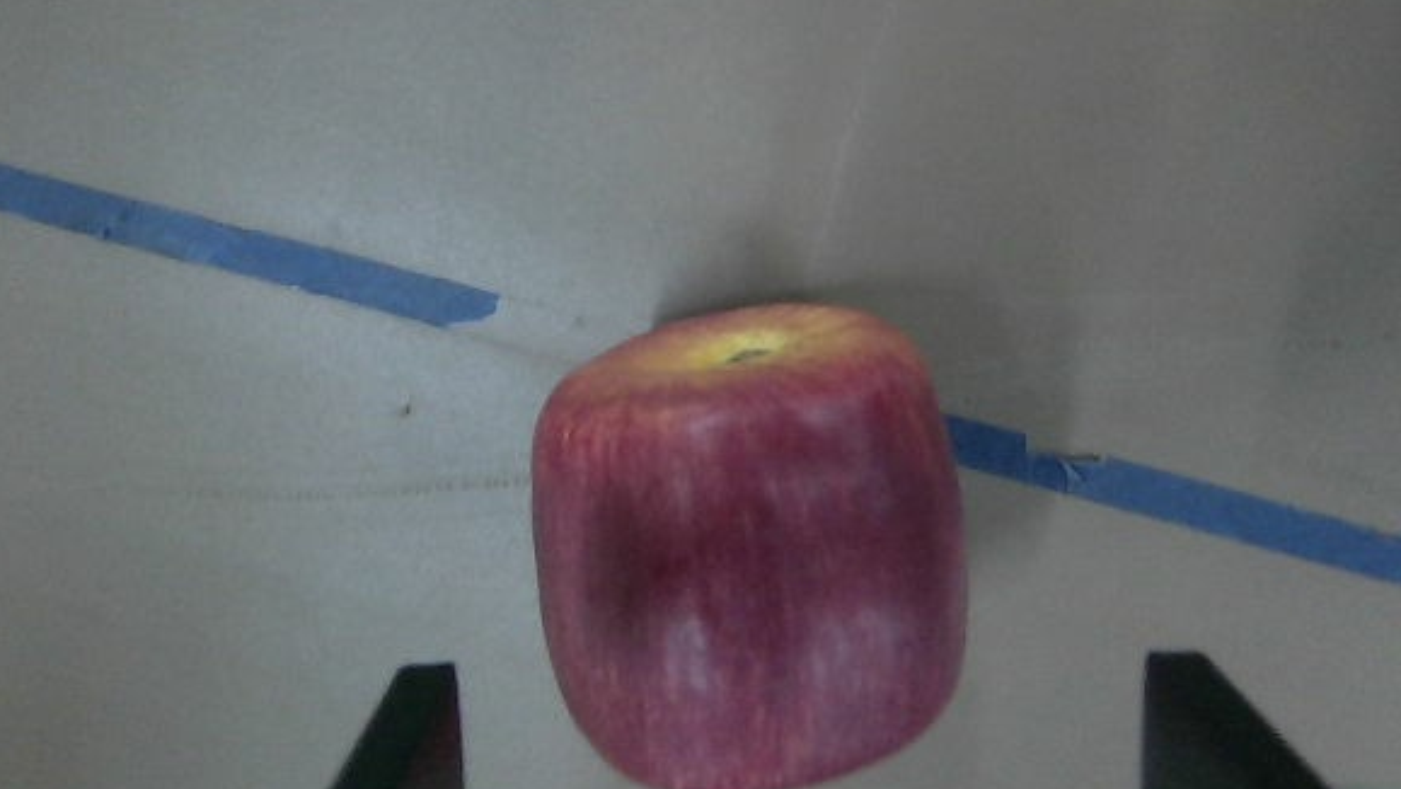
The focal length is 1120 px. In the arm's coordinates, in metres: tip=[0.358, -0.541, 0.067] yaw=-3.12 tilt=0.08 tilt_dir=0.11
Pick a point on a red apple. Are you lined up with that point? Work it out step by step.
Red apple: pixel (751, 519)
Where the gripper would land: (795, 681)
Error right in the picture ≈ -0.005 m
Error up in the picture ≈ 0.024 m
Picture right, in the arm's axes = (cos(yaw), sin(yaw)) = (cos(-3.12), sin(-3.12)) = (-1.000, -0.022)
Picture up, in the arm's axes = (-sin(yaw), cos(yaw)) = (0.022, -1.000)
Move = error right × picture right + error up × picture up = -0.005 × (-1.000, -0.022) + 0.024 × (0.022, -1.000) = (0.006, -0.024) m
New position = tip + move = (0.358, -0.541) + (0.006, -0.024) = (0.364, -0.565) m
Distance to move = √(0.006² + (-0.024)²) = 0.025 m
Lined up (within 0.02 m)? 0.025 ≥ 0.02, so no
